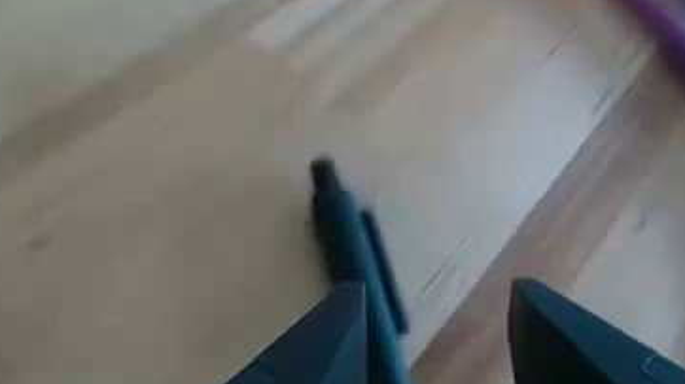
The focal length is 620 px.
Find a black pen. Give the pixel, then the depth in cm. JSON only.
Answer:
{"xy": [364, 254], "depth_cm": 13.4}

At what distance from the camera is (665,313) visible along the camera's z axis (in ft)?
0.466

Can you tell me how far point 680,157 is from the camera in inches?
6.73

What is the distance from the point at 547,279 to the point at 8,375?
11.4 cm

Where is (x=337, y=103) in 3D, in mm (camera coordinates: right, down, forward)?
(-1, -23, 162)

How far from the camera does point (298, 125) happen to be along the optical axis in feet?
0.510

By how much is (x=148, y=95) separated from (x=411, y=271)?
0.077 meters

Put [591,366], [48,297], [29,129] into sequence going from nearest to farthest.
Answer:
[591,366] < [48,297] < [29,129]

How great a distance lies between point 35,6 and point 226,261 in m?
0.089

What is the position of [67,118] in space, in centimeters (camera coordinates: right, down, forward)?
(-6.4, -1.7, 14.7)

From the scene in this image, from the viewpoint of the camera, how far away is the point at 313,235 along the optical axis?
0.139 metres

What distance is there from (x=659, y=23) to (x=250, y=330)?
0.165m

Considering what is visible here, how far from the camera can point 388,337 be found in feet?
0.412

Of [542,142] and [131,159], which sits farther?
[542,142]

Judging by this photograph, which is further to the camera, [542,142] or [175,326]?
[542,142]

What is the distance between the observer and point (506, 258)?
144mm

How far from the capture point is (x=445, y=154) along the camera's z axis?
0.158 m

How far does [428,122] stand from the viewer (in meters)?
0.163
